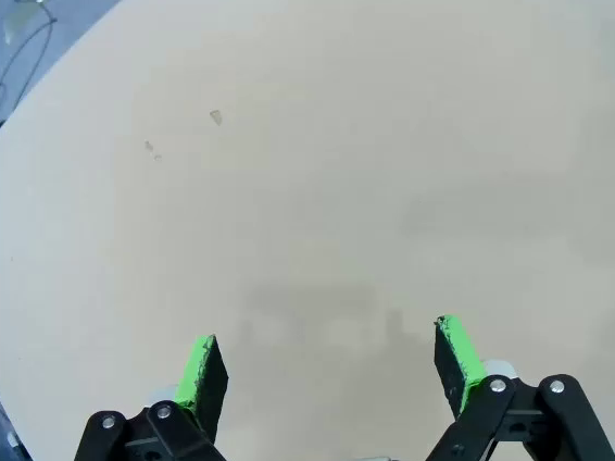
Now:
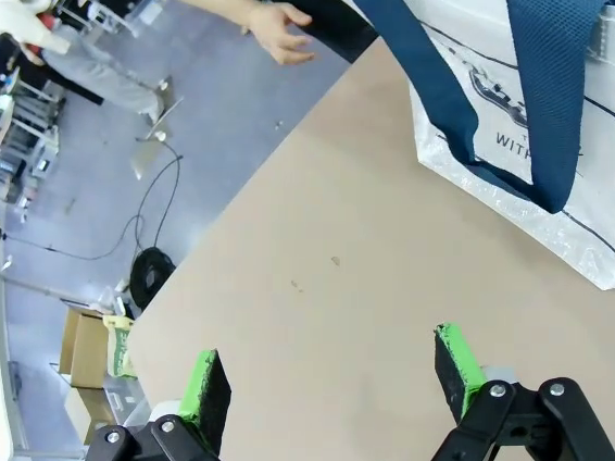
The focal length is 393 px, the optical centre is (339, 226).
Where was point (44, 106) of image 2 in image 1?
out of view
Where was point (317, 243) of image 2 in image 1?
[197, 92]
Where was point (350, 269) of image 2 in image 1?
[240, 134]
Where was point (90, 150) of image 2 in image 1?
out of view
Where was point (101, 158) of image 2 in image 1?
out of view
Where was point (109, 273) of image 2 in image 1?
out of view
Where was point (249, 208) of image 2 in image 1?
[110, 42]
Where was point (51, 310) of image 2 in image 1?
out of view
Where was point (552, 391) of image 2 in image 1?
on the gripper
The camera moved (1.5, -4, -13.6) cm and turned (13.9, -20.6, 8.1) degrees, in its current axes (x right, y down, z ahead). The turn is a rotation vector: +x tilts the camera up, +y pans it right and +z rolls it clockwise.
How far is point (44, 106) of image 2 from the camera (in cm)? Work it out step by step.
Match in image 1: out of view, so can't triangulate
Estimated depth ~ 300.7 cm
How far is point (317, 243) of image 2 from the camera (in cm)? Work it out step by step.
Match in image 1: (197, 92)
Lens distortion: too large to triangulate
Estimated depth ~ 44.7 cm
